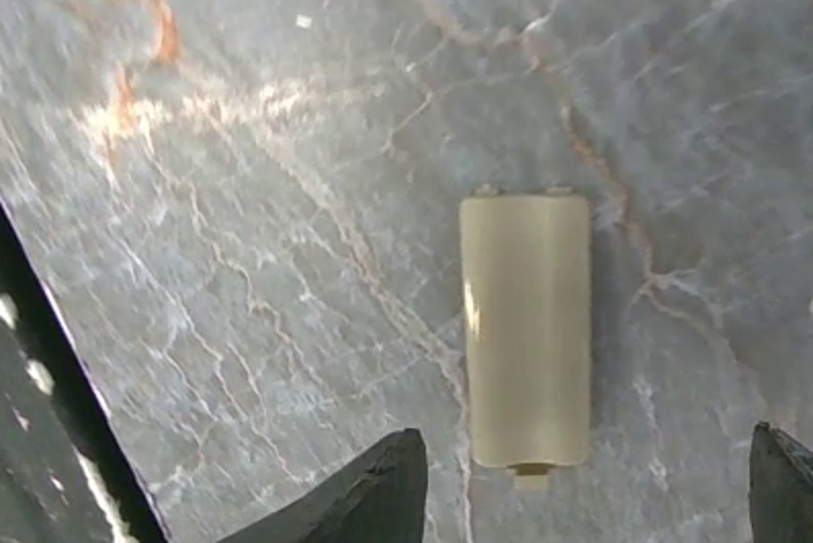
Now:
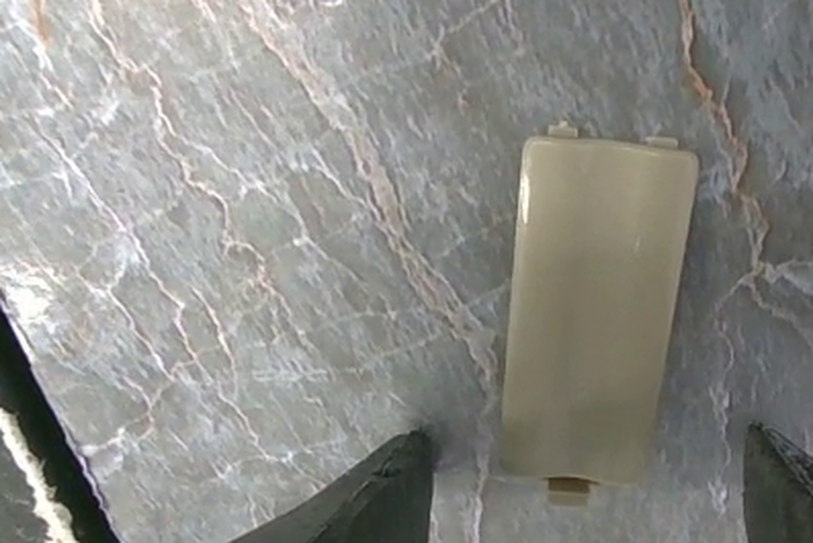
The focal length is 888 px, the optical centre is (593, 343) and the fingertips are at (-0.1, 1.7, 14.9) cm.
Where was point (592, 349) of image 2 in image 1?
[529, 356]
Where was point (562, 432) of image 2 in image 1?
[514, 426]
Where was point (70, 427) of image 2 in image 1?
[139, 469]
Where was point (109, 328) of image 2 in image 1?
[166, 383]
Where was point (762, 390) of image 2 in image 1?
[675, 378]
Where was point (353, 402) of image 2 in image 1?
[357, 423]
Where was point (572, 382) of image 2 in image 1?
[517, 384]
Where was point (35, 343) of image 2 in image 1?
[110, 400]
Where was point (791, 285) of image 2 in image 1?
[680, 290]
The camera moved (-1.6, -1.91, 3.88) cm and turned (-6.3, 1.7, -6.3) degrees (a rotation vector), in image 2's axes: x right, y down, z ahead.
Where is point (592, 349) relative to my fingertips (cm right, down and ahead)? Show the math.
In image 1: (529, 356)
Lens distortion: small
Without the rotation = (529, 356) rotated by (6.3, -1.7, 6.3) degrees = (506, 250)
Disparity in y = 250 - 349 = -99 px
Pixels from centre = 250 - 343 = -93 px
Depth = (focal length * move down - pixels from centre * move ahead) / disparity = (888 * (-1.91) - (-93) * 3.88) / (-99) = (-1696.08 - (-360.84)) / (-99) = -1335.24 / (-99) = 13.5 cm
Right of the camera = (x - centre x) * depth / focal length = (592 - 593) * 13.5 / 888 = 0.0 cm
Down from the camera = (y - centre y) * depth / focal length = (349 - 343) * 13.5 / 888 = 0.1 cm
Offset = (right, down, depth) - fingertips = (0.0, 0.1, 13.5) - (-0.1, 1.7, 14.9) = (0.1, -1.6, -1.4) cm
Between the fingers? no
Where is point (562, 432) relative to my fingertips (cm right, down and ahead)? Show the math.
In image 1: (514, 426)
Lens distortion: small
Without the rotation = (514, 426) rotated by (6.3, -1.7, 6.3) degrees = (484, 318)
Disparity in y = 318 - 432 = -114 px
Pixels from centre = 318 - 343 = -25 px
Depth = (focal length * move down - pixels from centre * move ahead) / disparity = (888 * (-1.91) - (-25) * 3.88) / (-114) = (-1696.08 - (-97)) / (-114) = -1599.08 / (-114) = 14.0 cm
Right of the camera = (x - centre x) * depth / focal length = (562 - 593) * 14.0 / 888 = -0.5 cm
Down from the camera = (y - centre y) * depth / focal length = (432 - 343) * 14.0 / 888 = 1.4 cm
Offset = (right, down, depth) - fingertips = (-0.5, 1.4, 14.0) - (-0.1, 1.7, 14.9) = (-0.4, -0.3, -0.9) cm
Between the fingers? yes
